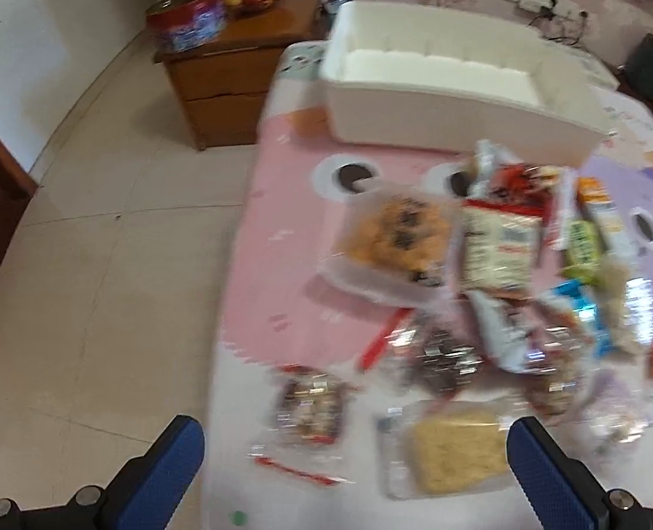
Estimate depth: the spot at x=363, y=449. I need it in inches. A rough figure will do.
Estimated at 9 inches.

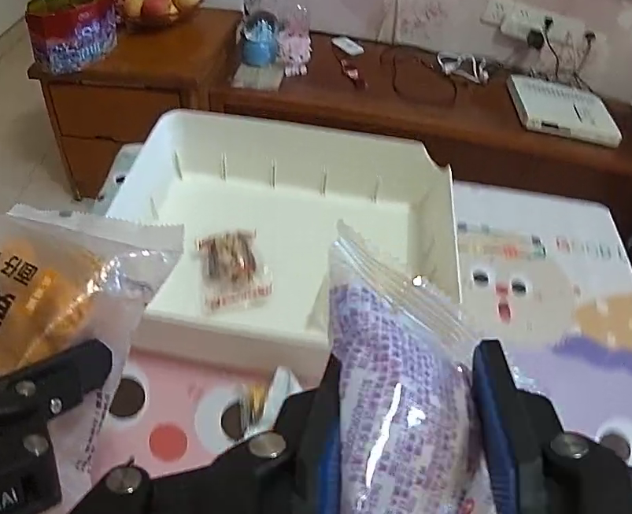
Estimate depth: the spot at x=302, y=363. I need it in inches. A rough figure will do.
Estimated at 15 inches.

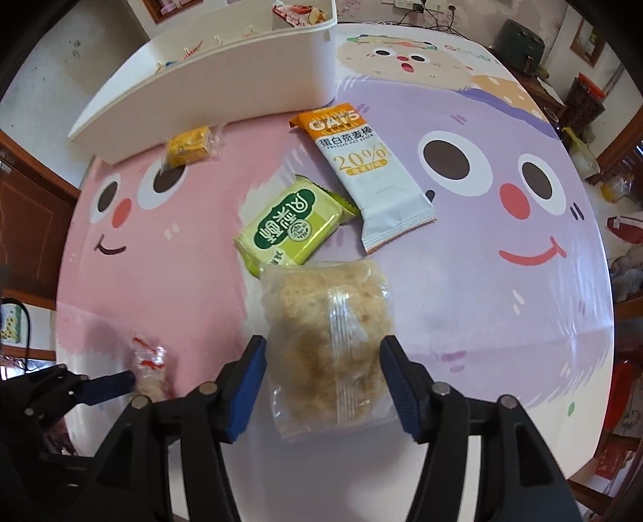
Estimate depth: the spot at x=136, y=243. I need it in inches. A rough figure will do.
Estimated at 7 inches.

